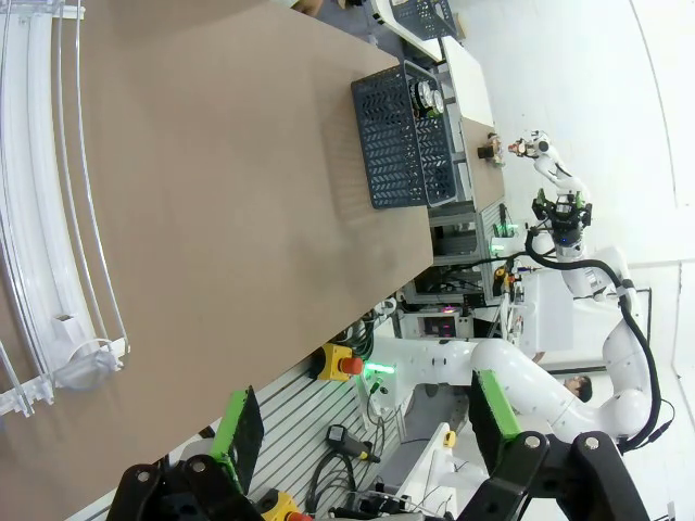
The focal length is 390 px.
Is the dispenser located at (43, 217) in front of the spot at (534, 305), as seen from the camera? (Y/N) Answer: Y
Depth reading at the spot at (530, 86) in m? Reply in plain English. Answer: The distance between the lens and the spot at (530, 86) is 3.4 metres.
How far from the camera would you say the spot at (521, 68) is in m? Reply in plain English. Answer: Looking through the camera, the spot at (521, 68) is about 3.4 metres away.
